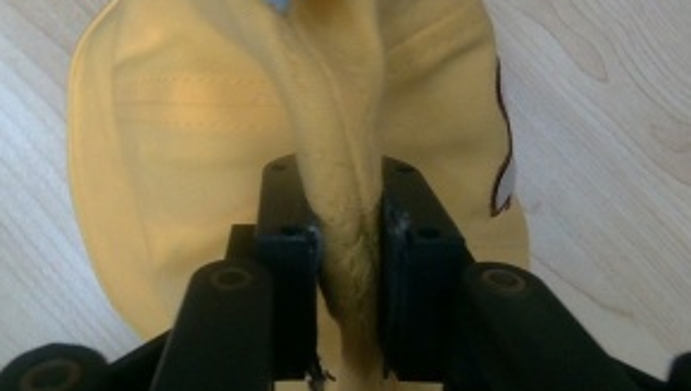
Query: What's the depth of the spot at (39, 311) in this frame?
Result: Maybe 199 mm.
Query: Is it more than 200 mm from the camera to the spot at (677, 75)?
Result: Yes
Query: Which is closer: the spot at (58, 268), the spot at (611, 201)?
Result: Should be the spot at (58, 268).
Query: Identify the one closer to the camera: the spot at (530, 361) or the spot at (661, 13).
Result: The spot at (530, 361), by the look of it.
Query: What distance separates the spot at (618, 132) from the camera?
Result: 236 mm, roughly.
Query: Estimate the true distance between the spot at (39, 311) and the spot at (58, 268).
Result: 20 mm or so.
